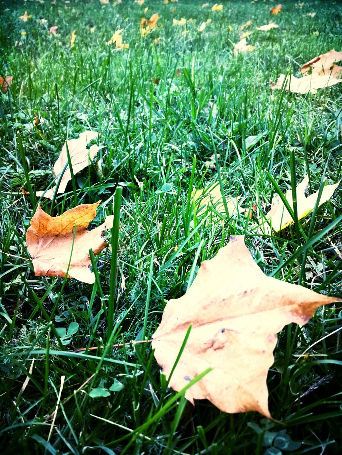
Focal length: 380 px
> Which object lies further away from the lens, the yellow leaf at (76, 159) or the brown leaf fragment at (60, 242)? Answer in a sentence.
I think the yellow leaf.
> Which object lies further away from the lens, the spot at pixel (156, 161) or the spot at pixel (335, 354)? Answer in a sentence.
I think the spot at pixel (156, 161).
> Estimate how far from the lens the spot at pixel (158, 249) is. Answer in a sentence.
It's about 36.9 centimetres away.
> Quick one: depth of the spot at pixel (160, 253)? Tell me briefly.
Somewhere near 36.4 centimetres.
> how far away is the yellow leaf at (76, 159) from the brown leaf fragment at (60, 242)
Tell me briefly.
Just about 14.4 centimetres.
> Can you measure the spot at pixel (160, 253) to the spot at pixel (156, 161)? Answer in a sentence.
It comes to 16.9 centimetres.
